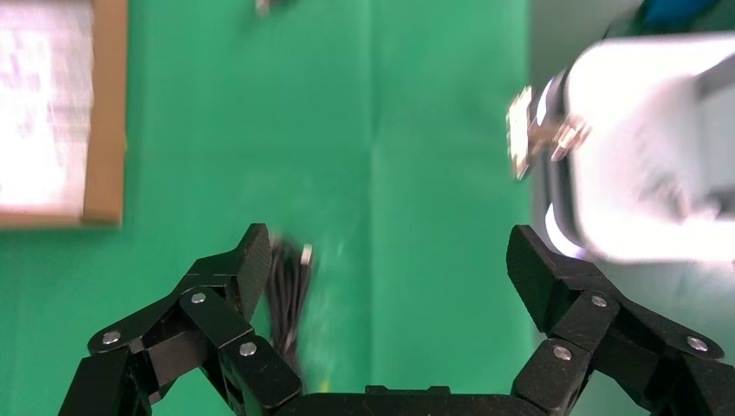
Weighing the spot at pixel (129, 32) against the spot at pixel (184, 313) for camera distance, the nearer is the spot at pixel (184, 313).
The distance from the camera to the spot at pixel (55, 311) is 33 cm.
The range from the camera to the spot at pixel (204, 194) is 34 cm.
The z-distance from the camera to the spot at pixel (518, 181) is 34 cm.
